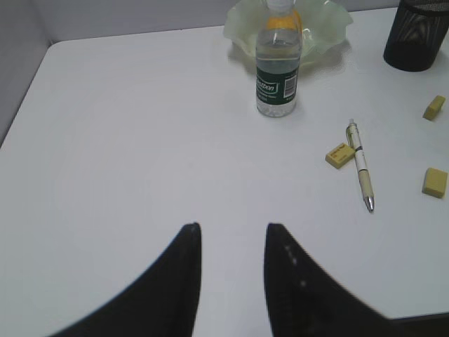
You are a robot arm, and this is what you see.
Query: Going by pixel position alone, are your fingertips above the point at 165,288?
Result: Yes.
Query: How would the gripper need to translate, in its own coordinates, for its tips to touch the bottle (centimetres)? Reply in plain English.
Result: Shift 6.3 centimeters right, 5.1 centimeters up and 34.9 centimeters forward.
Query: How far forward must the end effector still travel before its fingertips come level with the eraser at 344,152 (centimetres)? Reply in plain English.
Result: 31.1 centimeters ahead.
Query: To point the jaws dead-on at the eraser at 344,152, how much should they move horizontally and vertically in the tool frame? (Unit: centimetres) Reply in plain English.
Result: The alignment correction needed for the eraser at 344,152 in the gripper's own frame is 14.7 centimeters right and 8.0 centimeters down.
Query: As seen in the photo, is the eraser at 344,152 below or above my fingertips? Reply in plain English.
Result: In the photo, the eraser at 344,152 is above the fingertips.
